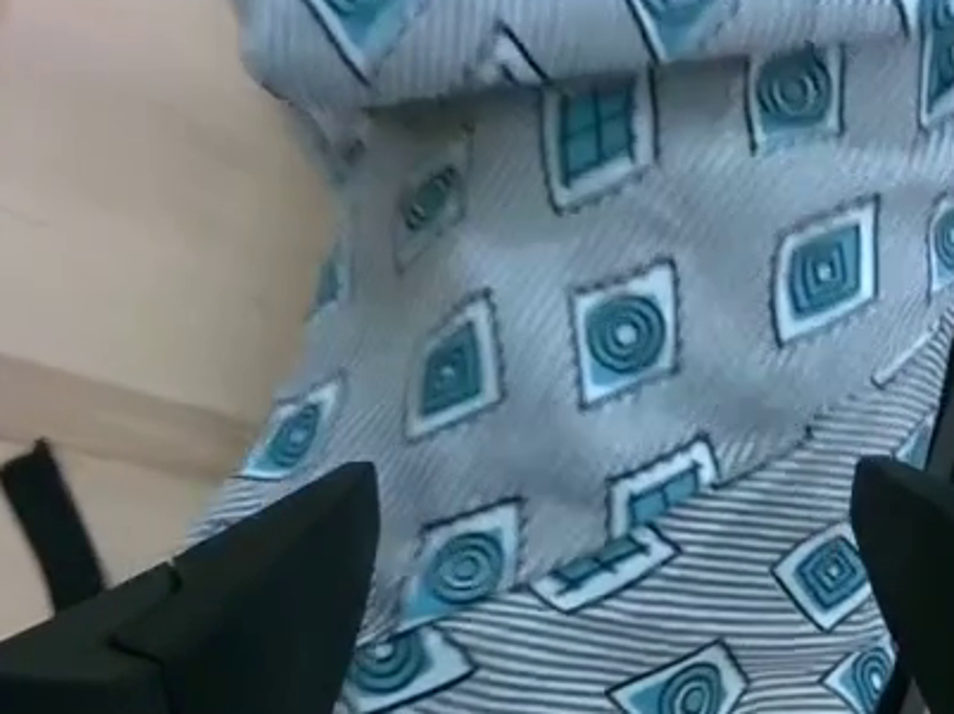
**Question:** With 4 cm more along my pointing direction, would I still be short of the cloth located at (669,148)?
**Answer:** no

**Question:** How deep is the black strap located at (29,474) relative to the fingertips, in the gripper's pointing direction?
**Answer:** 6.5 cm from the fingertips.

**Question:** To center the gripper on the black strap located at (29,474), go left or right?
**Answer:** The answer is left.

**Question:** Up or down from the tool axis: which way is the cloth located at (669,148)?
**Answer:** In the end effector's frame, the vertical direction toward the cloth located at (669,148) is up.

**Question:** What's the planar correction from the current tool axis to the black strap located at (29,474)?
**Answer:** Move the gripper 13.5 cm left and 3.0 cm down.

